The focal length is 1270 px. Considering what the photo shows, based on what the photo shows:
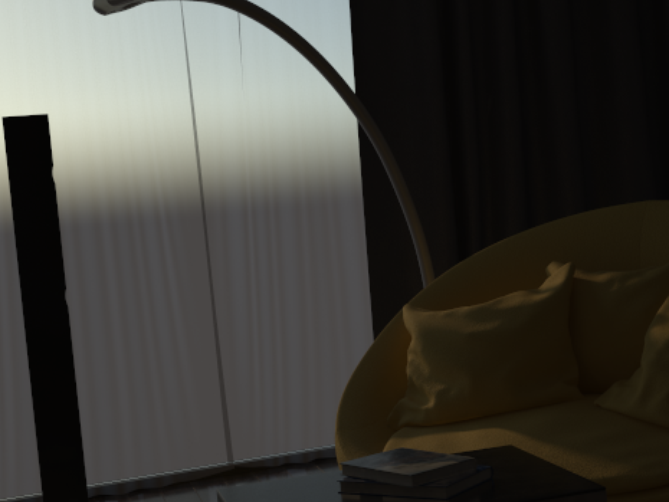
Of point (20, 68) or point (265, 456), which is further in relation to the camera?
point (265, 456)

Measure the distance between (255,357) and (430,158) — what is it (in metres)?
1.10

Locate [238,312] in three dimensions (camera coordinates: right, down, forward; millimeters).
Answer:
(-398, 257, 5291)

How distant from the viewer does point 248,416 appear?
5291 millimetres

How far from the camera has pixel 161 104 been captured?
517 cm

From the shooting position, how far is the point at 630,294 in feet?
11.8

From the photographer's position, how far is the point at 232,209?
529 cm

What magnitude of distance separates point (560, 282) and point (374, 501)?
1.67 metres

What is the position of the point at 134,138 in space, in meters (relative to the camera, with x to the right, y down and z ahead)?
(-0.81, -0.45, 5.18)

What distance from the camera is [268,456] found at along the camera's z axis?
5333mm

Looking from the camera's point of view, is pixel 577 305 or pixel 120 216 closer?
pixel 577 305

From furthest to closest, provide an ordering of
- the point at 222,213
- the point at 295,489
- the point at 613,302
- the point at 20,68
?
the point at 222,213 > the point at 20,68 > the point at 613,302 > the point at 295,489

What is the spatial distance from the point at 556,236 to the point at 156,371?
191 centimetres

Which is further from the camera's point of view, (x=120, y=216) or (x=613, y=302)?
(x=120, y=216)

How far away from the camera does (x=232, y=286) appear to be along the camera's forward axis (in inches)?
209

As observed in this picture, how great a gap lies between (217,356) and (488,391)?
1944 millimetres

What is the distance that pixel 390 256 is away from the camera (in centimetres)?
513

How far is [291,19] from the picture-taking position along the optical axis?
5378mm

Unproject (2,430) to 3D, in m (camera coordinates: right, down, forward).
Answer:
(-1.28, 0.70, 4.99)

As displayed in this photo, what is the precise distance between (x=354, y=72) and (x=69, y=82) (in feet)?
3.70

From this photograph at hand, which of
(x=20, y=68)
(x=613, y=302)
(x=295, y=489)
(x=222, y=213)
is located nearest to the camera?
(x=295, y=489)

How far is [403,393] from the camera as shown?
3.87m

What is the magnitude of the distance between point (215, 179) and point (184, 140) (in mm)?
201
